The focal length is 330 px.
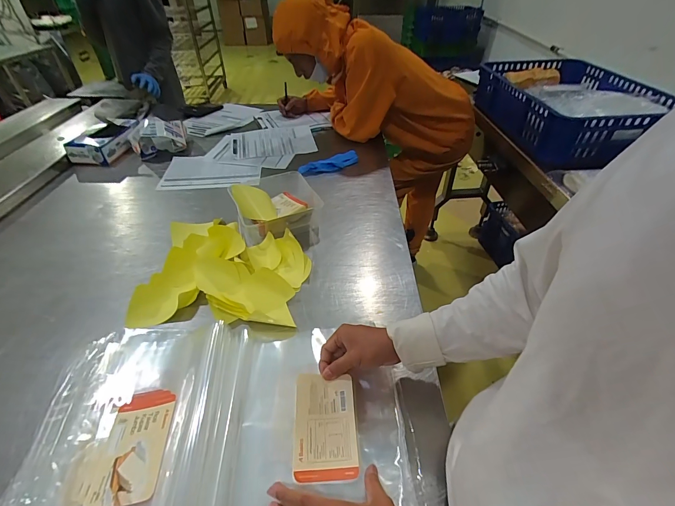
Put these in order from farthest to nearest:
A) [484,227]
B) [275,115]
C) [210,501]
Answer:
1. [484,227]
2. [275,115]
3. [210,501]

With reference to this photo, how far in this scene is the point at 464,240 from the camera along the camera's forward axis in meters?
2.06

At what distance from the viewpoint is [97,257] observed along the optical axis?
759 mm

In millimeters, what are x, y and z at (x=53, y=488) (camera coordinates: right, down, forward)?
(-335, 278, 395)

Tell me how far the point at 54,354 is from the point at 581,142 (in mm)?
1250

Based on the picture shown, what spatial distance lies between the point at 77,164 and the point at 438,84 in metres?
1.22

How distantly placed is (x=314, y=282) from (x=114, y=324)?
0.36 metres

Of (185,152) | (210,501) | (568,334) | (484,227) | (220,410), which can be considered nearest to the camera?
(568,334)

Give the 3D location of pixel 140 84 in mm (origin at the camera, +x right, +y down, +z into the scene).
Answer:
(-911, -782, 1547)

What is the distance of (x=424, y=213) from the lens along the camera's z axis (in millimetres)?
1700

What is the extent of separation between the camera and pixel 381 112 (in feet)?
3.48

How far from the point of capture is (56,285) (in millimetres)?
676

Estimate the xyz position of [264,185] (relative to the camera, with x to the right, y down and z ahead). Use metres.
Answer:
(-0.188, -0.174, 0.861)

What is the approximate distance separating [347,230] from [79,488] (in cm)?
62.0

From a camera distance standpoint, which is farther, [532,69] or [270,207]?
[532,69]

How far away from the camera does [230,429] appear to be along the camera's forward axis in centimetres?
46.2

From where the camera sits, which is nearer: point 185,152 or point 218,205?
point 218,205

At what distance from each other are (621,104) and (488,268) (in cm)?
123.9

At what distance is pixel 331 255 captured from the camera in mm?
734

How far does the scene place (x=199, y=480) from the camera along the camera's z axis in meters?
0.41

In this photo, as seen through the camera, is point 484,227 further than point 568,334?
Yes

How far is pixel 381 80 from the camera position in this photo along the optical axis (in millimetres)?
958

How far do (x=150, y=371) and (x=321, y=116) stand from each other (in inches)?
43.10
